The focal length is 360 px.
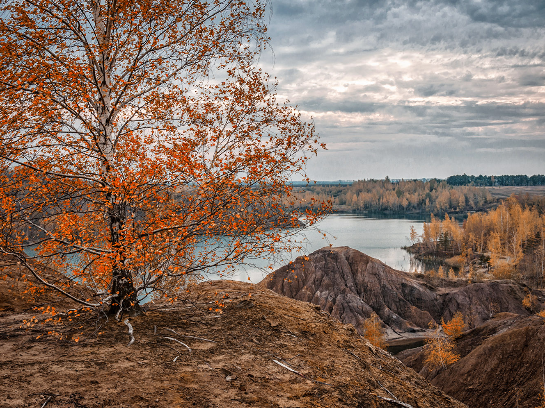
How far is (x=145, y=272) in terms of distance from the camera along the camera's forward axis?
735cm

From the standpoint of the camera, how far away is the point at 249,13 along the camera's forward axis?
8508 millimetres

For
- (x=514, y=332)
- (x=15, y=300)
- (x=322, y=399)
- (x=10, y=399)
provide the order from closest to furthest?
(x=10, y=399)
(x=322, y=399)
(x=15, y=300)
(x=514, y=332)

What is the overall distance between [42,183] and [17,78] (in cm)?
191

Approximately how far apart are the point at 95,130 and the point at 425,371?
127 feet

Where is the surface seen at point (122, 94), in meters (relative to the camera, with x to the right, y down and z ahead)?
(-3.14, -2.30, 7.51)

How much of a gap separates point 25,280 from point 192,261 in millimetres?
3623

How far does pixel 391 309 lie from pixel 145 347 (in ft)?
204

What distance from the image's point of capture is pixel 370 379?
6774mm

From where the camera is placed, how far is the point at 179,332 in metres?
7.25

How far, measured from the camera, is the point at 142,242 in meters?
6.46

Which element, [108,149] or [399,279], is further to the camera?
[399,279]

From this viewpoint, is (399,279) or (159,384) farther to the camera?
(399,279)

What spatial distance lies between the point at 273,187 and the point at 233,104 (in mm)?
2306

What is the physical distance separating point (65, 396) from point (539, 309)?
74.8 meters

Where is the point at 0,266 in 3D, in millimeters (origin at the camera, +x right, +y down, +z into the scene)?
(-4790, 1096, 6296)

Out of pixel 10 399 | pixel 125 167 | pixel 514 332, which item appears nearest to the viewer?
pixel 10 399

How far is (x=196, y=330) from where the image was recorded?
7.55 meters

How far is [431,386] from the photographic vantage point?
8243 mm

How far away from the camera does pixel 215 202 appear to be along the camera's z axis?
7578 mm

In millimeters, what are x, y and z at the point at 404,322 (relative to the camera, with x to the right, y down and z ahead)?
(21404, 19304, 59410)

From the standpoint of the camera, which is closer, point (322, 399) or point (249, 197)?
point (322, 399)

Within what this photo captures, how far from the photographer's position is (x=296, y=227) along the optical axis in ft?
25.2
